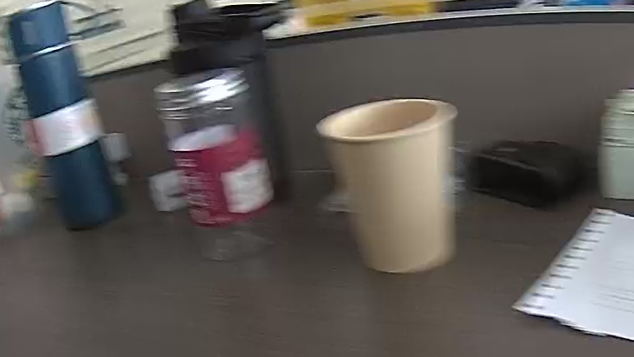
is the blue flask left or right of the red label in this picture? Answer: left
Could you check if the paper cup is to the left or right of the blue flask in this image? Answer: right
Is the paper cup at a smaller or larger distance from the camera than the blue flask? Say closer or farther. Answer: closer
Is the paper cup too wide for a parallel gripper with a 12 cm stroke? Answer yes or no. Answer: no
